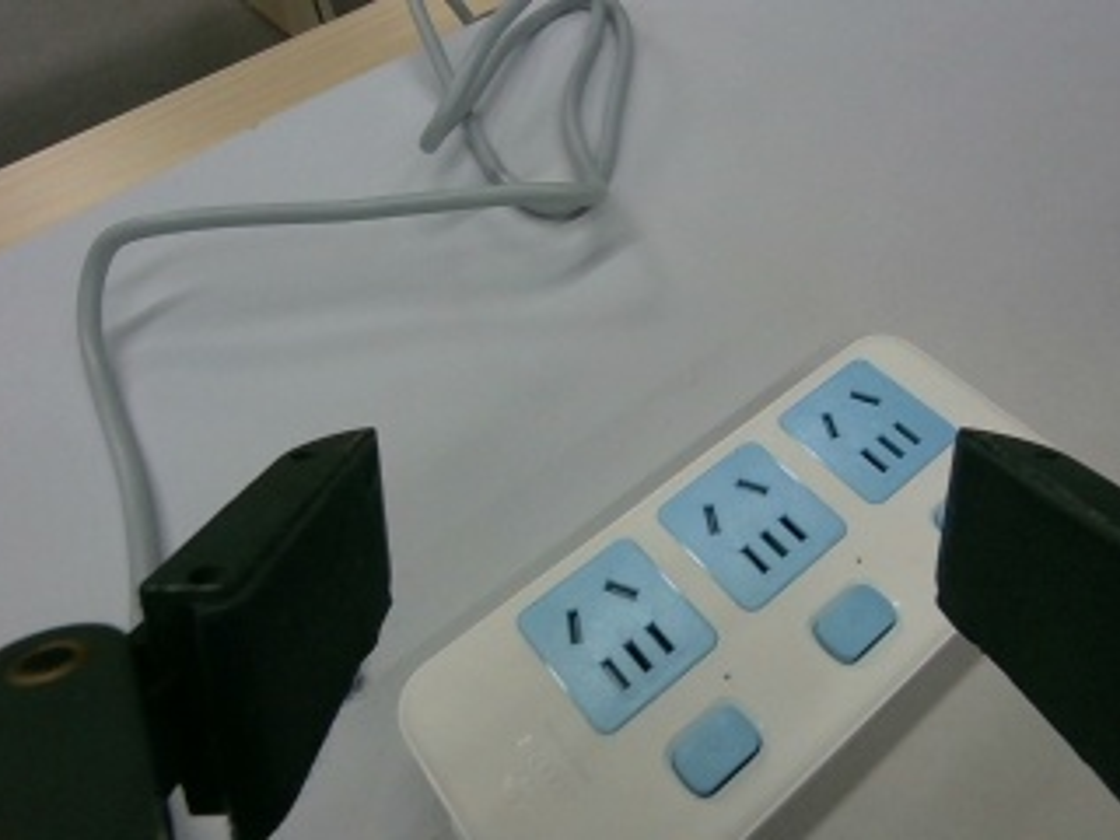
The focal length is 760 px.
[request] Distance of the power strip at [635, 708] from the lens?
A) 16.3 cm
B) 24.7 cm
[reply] A
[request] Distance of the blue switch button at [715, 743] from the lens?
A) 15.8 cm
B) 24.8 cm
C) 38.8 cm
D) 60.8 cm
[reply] A
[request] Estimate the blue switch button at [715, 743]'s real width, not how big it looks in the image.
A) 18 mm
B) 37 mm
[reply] A
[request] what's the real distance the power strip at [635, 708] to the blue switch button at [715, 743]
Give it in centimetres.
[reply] 1.8 cm
